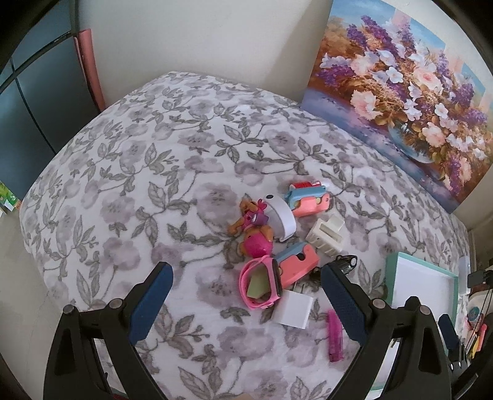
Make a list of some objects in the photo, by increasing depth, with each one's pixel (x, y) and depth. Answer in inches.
- white power adapter: [293, 309]; 7.5 in
- pink smartwatch: [271, 266]; 7.8 in
- black toy car: [347, 263]; 8.6 in
- white curved plastic object: [282, 220]; 8.9 in
- white plastic block: [324, 236]; 9.2 in

